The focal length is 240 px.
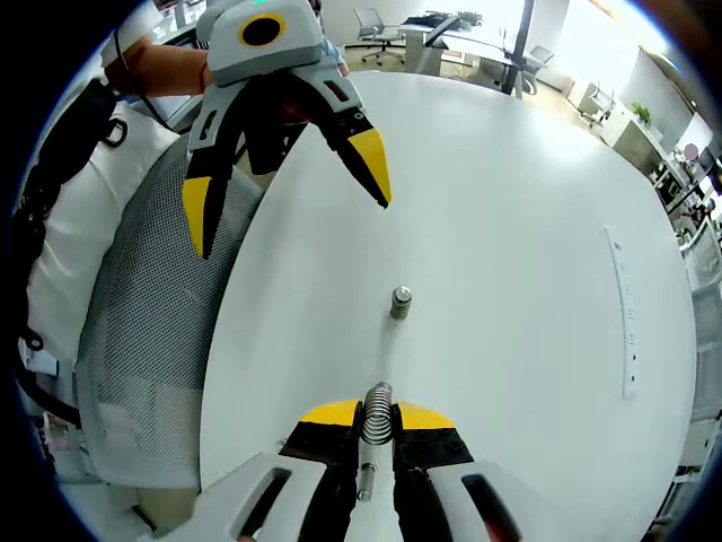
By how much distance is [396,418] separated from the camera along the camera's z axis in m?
0.093

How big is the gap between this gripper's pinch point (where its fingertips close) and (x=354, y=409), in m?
0.034

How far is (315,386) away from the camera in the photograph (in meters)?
0.211

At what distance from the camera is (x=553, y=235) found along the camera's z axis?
10.08 inches

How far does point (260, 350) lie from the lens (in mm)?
224

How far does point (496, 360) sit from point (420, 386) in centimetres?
8.3

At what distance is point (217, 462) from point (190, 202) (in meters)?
0.274

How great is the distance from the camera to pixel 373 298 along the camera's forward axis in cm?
23.8

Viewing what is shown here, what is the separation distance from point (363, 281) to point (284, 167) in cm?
22.4

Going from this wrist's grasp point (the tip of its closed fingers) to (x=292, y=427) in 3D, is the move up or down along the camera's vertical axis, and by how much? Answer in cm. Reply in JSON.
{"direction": "down", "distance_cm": 7.4}

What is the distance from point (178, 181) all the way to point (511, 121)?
600 mm

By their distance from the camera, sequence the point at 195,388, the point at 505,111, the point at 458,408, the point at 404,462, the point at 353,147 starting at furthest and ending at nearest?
the point at 505,111 > the point at 195,388 > the point at 458,408 > the point at 353,147 > the point at 404,462

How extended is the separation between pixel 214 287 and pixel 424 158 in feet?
1.109

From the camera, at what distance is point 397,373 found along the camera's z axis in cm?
21.3

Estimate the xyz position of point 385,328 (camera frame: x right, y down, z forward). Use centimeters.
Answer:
(1.3, 3.8, 22.8)

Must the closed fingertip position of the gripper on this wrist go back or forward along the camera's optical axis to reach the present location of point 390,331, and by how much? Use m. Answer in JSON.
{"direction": "forward", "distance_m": 0.101}

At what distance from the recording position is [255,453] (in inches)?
7.34

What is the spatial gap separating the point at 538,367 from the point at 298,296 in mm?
272

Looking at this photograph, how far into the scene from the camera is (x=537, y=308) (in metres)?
0.225

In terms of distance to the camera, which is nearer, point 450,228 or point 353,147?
point 353,147

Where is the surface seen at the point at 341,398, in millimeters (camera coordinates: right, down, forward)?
(-28, 102, 207)

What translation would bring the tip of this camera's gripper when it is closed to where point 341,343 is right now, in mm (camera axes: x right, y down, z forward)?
(-33, -9, 98)

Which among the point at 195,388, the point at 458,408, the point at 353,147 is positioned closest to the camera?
the point at 353,147

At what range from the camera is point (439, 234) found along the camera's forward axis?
0.259 meters

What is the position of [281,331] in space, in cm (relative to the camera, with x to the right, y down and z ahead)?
(-9.2, 4.3, 23.0)

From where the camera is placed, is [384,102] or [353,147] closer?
[353,147]
